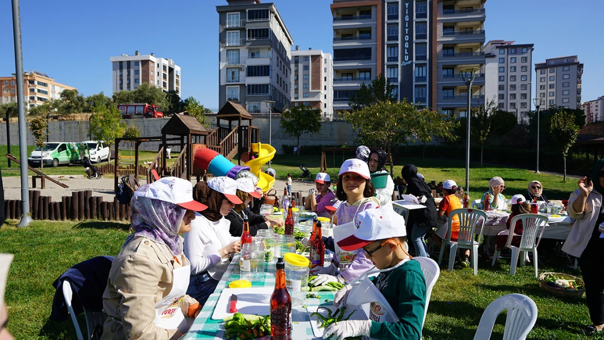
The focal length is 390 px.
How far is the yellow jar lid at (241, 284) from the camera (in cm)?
310.3
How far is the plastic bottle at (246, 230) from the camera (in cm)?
397.3
